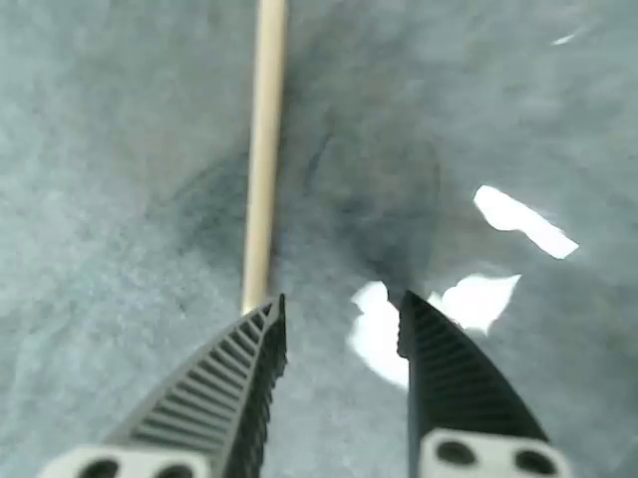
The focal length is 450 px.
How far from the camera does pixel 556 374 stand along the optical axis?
139mm

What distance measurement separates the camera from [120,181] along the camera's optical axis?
0.429ft

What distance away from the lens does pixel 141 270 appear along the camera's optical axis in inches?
5.48

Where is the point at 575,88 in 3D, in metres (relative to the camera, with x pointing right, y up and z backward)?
(0.065, 0.038, -0.114)

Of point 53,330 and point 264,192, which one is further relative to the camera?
point 53,330

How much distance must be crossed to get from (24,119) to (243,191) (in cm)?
6.5

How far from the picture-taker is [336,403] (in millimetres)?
149

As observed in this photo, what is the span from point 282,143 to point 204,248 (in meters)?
0.039

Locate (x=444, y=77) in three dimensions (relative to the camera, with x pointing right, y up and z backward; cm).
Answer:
(3.2, 4.1, -11.5)

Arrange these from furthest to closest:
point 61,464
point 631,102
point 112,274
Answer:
point 112,274
point 631,102
point 61,464

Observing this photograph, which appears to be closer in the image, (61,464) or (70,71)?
(61,464)

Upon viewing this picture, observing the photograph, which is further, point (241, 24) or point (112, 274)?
point (112, 274)

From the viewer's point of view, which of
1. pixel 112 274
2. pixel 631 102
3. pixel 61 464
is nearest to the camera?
pixel 61 464

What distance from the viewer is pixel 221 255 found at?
0.445ft

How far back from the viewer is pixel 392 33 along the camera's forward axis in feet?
0.371

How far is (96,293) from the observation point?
0.143m

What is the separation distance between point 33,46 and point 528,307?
157 millimetres

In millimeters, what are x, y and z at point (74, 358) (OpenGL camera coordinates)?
(-81, -40, -151)

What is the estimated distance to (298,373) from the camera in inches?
5.78

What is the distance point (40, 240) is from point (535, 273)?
14.8 cm

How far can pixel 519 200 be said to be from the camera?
0.406 feet

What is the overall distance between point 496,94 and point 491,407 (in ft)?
0.252

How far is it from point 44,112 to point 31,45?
0.69 inches
